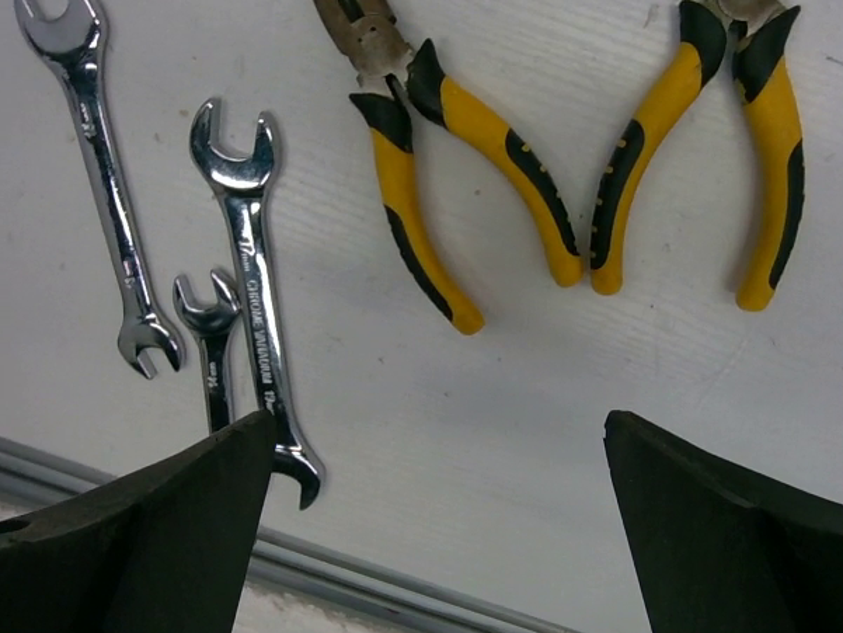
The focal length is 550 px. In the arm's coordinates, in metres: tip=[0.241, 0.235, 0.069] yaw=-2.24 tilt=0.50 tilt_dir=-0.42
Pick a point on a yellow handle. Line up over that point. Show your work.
Yellow handle: at (386, 115)
Spot straight below the gripper: (462, 336)
Error right in the image: about -0.026 m
Error up in the image: about 0.080 m
Image right, in the arm's axes = (cos(yaw), sin(yaw)) = (cos(-2.24), sin(-2.24)) = (-0.620, -0.784)
Image up, in the arm's axes = (-sin(yaw), cos(yaw)) = (0.784, -0.620)
Move = error right * image right + error up * image up = -0.026 * (-0.620, -0.784) + 0.080 * (0.784, -0.620) = (0.079, -0.029) m
New position = tip + move = (0.241, 0.235) + (0.079, -0.029) = (0.320, 0.206) m
Length of the move = sqrt(0.079^2 + (-0.029)^2) = 0.084 m
Lined up before the move (within 0.02 m)? 0.084 >= 0.02, so no
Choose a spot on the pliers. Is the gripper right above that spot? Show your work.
Pliers: at (361, 27)
Spot straight below the gripper: (462, 336)
Error right in the image: about -0.034 m
Error up in the image: about 0.107 m
Image right, in the arm's axes = (cos(yaw), sin(yaw)) = (cos(-2.24), sin(-2.24)) = (-0.620, -0.784)
Image up, in the arm's axes = (-sin(yaw), cos(yaw)) = (0.784, -0.620)
Move = error right * image right + error up * image up = -0.034 * (-0.620, -0.784) + 0.107 * (0.784, -0.620) = (0.105, -0.040) m
New position = tip + move = (0.241, 0.235) + (0.105, -0.040) = (0.346, 0.195) m
Length of the move = sqrt(0.105^2 + (-0.040)^2) = 0.112 m
Lined up (within 0.02 m)? 0.112 >= 0.02, so no
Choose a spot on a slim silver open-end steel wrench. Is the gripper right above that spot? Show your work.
Slim silver open-end steel wrench: at (208, 322)
Spot straight below the gripper: (462, 336)
Error right in the image: about -0.111 m
Error up in the image: about -0.001 m
Image right, in the arm's axes = (cos(yaw), sin(yaw)) = (cos(-2.24), sin(-2.24)) = (-0.620, -0.784)
Image up, in the arm's axes = (-sin(yaw), cos(yaw)) = (0.784, -0.620)
Move = error right * image right + error up * image up = -0.111 * (-0.620, -0.784) + (-0.001) * (0.784, -0.620) = (0.068, 0.088) m
New position = tip + move = (0.241, 0.235) + (0.068, 0.088) = (0.309, 0.323) m
Length of the move = sqrt(0.068^2 + 0.088^2) = 0.111 m
Lined up (within 0.02 m)? 0.111 >= 0.02, so no
